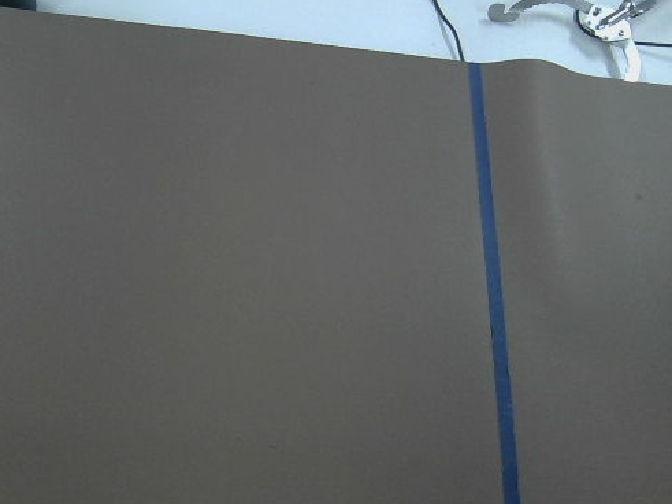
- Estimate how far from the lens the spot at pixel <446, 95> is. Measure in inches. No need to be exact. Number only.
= 20
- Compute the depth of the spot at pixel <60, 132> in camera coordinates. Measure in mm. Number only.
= 437
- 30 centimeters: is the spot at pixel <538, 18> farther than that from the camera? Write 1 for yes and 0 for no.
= 1
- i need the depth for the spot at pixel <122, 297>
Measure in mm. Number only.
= 391
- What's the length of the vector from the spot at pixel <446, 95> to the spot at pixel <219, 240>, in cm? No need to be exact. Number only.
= 22
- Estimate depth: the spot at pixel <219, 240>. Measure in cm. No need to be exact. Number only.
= 42
